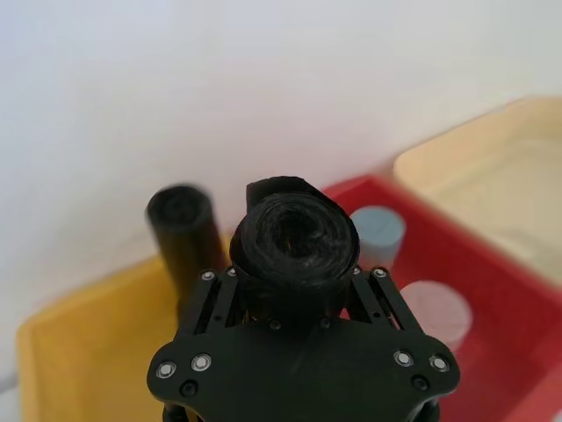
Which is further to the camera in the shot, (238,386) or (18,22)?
(18,22)

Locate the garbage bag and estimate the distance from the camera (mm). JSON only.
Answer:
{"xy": [294, 241], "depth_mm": 133}

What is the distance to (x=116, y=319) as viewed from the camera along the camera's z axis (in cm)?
30.2

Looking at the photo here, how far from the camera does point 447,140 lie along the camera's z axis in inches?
18.44

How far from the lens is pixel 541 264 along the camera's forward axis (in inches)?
15.71

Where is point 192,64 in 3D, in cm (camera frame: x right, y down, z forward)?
(-6.1, -10.2, 23.8)

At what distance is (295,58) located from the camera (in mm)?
281

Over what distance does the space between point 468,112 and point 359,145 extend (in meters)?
0.20

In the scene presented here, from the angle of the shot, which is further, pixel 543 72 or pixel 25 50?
pixel 543 72

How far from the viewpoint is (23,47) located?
7.18 inches

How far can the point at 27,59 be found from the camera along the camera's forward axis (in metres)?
0.19

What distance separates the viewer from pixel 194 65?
240 mm

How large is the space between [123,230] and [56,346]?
10.9 cm

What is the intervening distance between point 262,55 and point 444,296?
0.23 meters

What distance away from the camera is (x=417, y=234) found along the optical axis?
1.200ft

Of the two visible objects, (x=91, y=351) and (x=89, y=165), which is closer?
(x=89, y=165)

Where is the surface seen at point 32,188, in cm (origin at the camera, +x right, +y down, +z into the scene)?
(-16.5, -1.5, 22.7)

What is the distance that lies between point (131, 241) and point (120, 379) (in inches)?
4.64
